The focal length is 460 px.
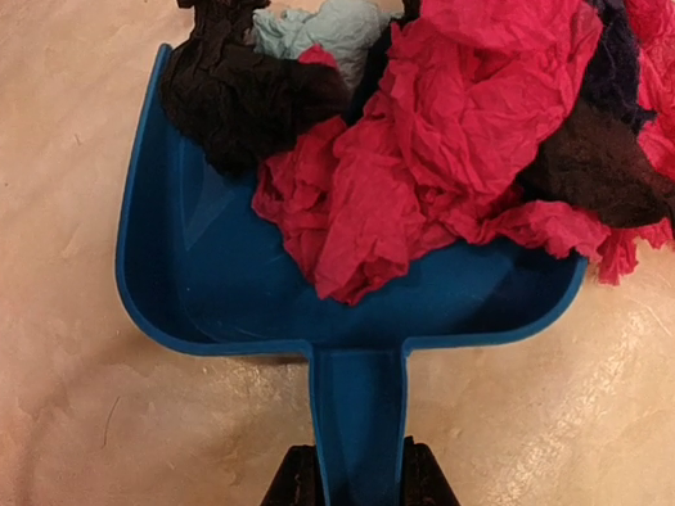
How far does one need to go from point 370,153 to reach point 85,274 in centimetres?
9.9

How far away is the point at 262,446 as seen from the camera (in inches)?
4.48

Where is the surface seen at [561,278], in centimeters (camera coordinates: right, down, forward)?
(5.2, 0.6, 9.8)

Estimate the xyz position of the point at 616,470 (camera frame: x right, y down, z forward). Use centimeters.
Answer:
(7.9, 6.3, 10.3)

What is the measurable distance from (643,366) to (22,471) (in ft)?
0.653

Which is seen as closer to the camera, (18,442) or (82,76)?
(18,442)

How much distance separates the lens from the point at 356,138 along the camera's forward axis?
9.9 centimetres

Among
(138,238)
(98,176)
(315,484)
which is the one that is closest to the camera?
(315,484)

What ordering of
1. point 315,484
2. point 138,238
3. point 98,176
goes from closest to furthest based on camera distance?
point 315,484 < point 138,238 < point 98,176

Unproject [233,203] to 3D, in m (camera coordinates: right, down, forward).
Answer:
(-0.030, -0.014, 0.127)

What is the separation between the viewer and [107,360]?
0.123 m

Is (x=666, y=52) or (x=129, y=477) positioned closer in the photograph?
(x=666, y=52)

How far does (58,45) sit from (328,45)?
0.140 m

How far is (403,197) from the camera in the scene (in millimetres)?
97

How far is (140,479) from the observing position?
113 mm

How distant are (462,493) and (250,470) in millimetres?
57

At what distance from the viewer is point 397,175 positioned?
9.6 cm

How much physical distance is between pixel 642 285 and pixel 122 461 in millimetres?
164

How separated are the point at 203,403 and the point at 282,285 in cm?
4.0

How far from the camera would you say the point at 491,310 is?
0.112 metres

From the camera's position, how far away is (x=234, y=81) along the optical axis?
0.340 ft

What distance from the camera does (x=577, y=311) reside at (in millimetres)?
117

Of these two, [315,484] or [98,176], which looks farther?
[98,176]
